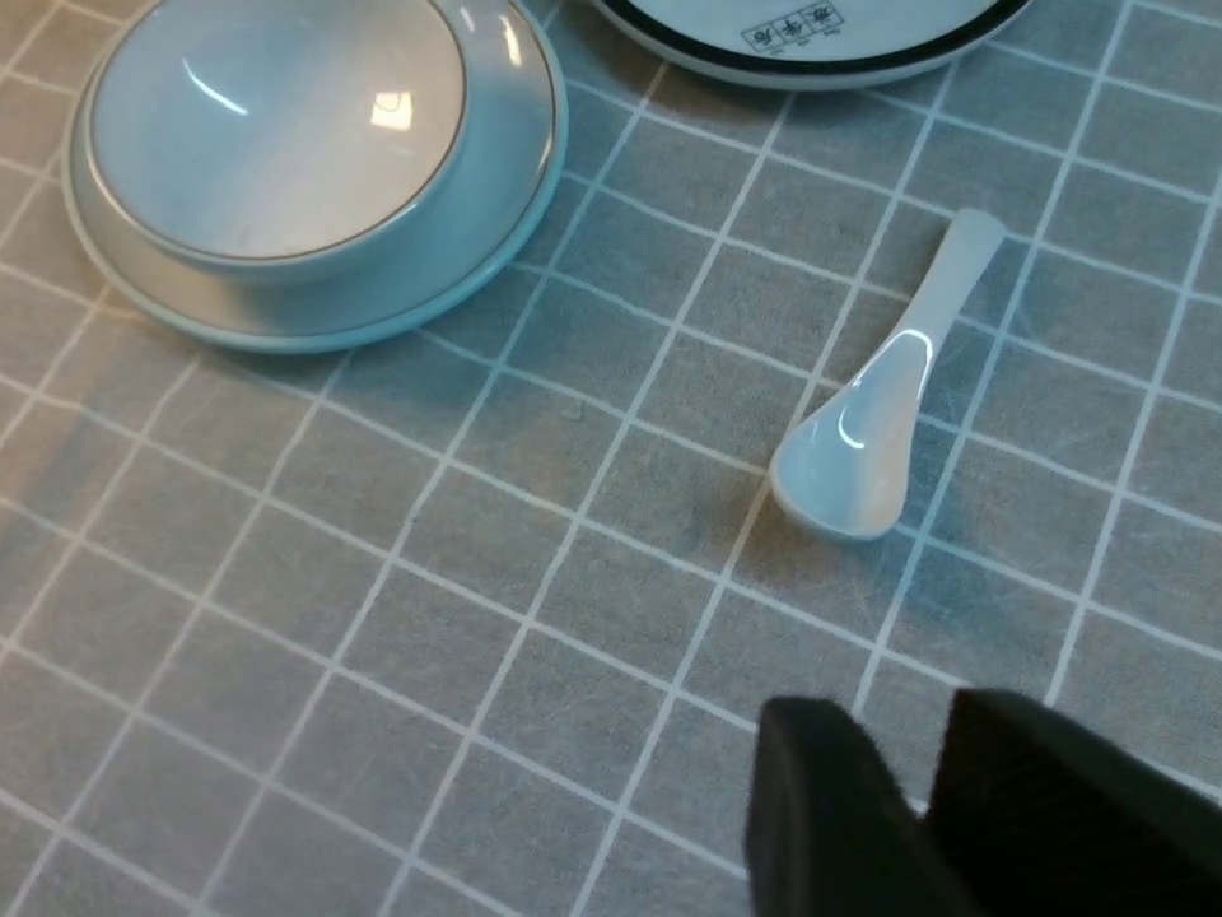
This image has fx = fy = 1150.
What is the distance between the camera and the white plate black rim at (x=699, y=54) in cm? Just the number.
41.5

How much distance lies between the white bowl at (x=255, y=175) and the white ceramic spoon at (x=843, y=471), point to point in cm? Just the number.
20.7

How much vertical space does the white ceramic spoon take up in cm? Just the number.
2.1

